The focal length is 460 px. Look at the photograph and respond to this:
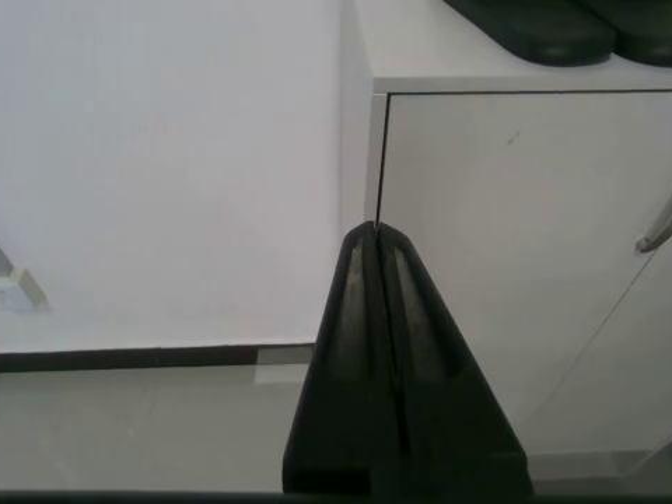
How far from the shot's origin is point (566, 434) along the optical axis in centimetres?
63.9

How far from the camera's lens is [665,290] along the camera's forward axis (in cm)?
40.0

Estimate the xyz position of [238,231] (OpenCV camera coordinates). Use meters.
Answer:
(-0.144, -0.030, 0.663)

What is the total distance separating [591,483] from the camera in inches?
30.23

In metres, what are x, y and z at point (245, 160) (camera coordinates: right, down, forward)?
(-0.118, -0.118, 0.583)

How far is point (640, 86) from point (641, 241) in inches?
5.60

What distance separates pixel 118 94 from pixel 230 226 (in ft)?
0.726

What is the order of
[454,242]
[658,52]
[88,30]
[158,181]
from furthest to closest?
[158,181]
[88,30]
[454,242]
[658,52]

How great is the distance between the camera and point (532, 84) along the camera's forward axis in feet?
0.811

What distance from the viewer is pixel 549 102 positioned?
257 mm

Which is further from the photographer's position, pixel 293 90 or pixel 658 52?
pixel 293 90

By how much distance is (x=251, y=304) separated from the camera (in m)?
0.781

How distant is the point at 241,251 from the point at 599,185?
505 millimetres

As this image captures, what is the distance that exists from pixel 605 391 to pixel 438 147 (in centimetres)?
44.3

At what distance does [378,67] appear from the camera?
243mm

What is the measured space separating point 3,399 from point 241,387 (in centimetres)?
44.2

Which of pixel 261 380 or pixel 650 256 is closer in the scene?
pixel 650 256

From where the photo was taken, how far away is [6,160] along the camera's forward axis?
563mm

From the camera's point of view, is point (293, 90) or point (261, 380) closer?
point (293, 90)

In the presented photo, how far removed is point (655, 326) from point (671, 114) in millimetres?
260

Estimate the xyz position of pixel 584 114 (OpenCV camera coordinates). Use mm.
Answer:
(145, -81, 263)

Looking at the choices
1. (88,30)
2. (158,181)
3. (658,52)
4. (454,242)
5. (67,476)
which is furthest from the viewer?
(67,476)

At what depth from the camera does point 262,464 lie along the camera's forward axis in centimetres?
77.9
